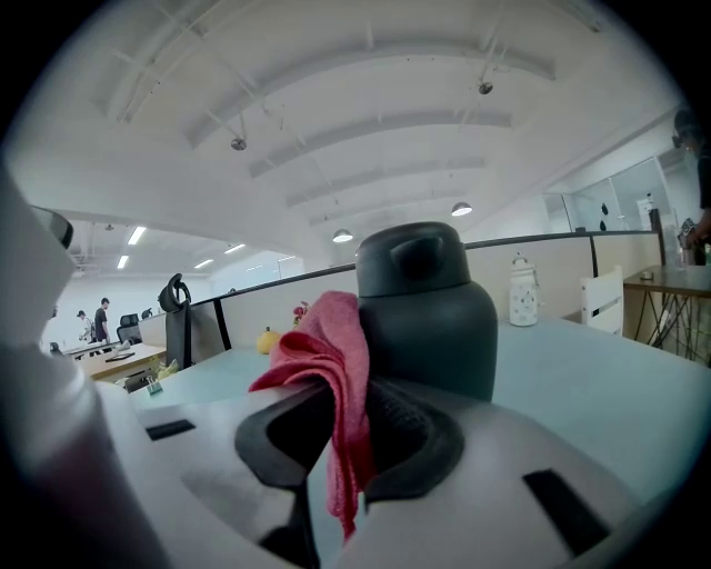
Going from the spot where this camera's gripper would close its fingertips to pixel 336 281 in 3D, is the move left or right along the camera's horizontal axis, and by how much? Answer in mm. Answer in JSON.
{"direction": "left", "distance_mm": 55}

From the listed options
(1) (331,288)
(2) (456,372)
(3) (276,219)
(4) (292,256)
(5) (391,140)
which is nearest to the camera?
(2) (456,372)

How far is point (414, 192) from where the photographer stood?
4.277 metres

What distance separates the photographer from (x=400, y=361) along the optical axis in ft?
0.319

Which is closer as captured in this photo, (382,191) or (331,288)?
(331,288)

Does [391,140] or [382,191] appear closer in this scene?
[391,140]

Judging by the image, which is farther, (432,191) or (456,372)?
(432,191)

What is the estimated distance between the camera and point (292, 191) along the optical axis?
11.963 ft

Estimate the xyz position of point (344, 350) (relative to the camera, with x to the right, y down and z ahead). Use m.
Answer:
(-0.006, 0.035, 0.094)

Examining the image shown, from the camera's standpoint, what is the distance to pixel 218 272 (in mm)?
5709

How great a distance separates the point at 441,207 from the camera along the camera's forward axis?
4805 millimetres

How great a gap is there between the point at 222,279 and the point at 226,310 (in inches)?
273.77

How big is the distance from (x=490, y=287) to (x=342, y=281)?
0.488m

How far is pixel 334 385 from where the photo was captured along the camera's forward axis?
0.082 metres

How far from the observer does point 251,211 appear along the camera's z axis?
3073 millimetres

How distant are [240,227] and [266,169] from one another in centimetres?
127.9

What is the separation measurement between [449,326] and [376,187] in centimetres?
477.5

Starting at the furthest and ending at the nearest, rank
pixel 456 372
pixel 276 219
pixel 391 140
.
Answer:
1. pixel 276 219
2. pixel 391 140
3. pixel 456 372

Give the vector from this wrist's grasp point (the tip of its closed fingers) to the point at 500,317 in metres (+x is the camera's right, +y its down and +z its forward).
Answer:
(0.486, 0.036, 0.336)

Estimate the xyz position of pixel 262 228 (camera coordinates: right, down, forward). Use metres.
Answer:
(-2.138, -1.440, 3.463)

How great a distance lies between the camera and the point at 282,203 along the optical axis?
3966 mm

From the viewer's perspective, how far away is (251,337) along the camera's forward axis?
649 mm

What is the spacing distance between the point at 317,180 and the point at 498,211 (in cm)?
467.0

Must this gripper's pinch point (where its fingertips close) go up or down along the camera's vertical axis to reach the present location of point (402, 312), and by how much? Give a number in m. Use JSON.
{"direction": "up", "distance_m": 0.039}

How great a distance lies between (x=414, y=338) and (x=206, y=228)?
3415 millimetres

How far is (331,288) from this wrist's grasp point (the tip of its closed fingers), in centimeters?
45.5

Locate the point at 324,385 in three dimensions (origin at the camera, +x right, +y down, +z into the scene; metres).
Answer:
(-0.016, 0.051, 0.082)
